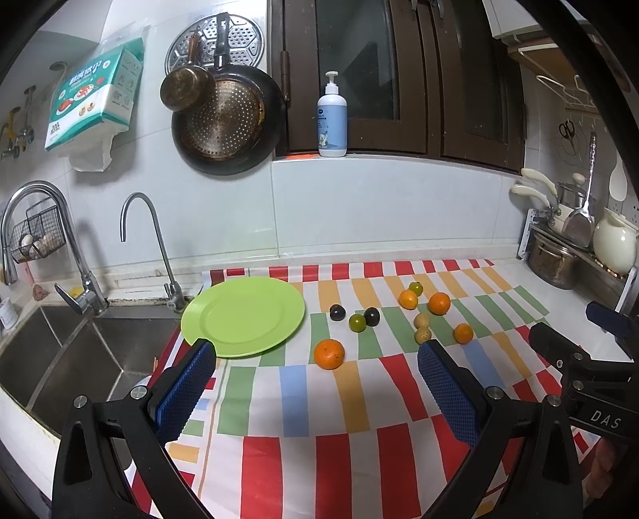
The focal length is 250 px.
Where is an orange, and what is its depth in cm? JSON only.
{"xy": [329, 350], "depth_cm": 30.7}
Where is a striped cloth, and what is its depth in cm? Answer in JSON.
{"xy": [280, 436], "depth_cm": 22.4}
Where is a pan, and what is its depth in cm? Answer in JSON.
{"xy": [234, 132], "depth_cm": 36.7}
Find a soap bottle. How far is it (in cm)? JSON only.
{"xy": [331, 105], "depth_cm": 40.0}
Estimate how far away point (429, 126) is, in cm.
48.3
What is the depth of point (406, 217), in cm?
52.4
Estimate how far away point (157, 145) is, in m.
0.386
